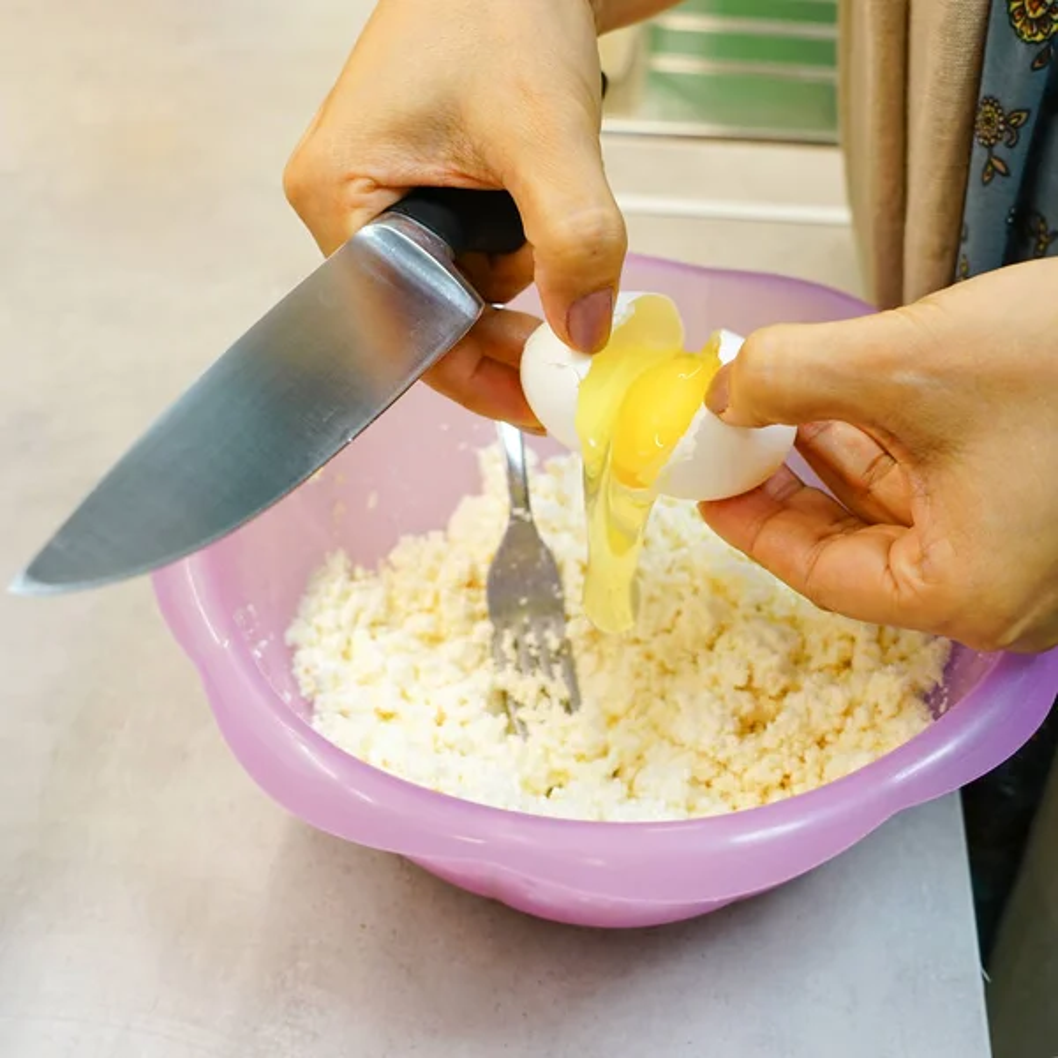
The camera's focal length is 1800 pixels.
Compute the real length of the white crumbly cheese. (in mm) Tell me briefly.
I'd guess 196 mm.

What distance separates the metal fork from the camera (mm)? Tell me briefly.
Close to 583 mm.

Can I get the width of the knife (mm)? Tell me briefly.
Best guess: 38 mm.

